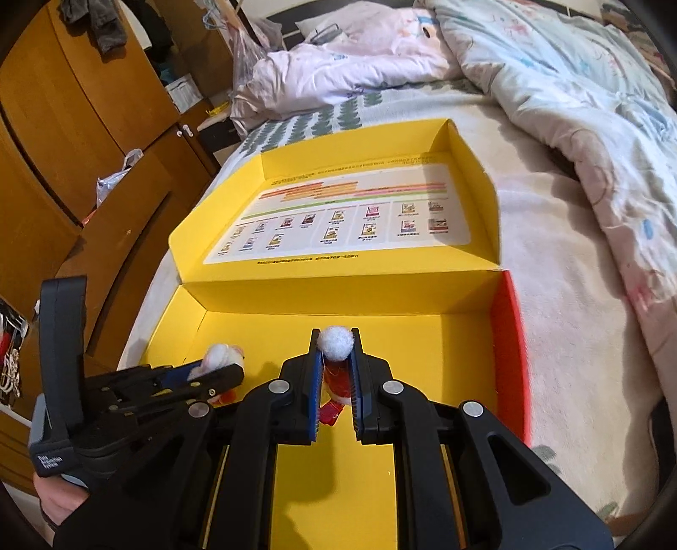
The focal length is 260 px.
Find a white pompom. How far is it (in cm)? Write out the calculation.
Location: (334, 340)
Endpoints: (317, 343), (353, 343)
Apparent span = 353 - 317 = 36 px
Actual span: about 1.5 cm
Distance from the camera = focal length * actual span / apparent span = 260 * 1.5 / 36 = 10.8 cm
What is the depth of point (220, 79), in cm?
118.1
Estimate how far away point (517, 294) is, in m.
0.187
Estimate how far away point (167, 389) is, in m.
0.161
